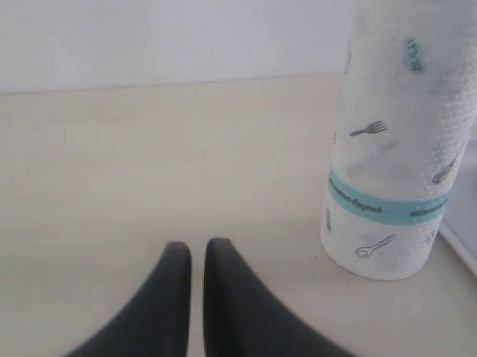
would 10 centimeters of forward travel leave the gripper short of the roll at pixel 401,123
1) No
2) Yes
Answer:
2
left or right for the roll at pixel 401,123
1) right
2) left
Answer:
1
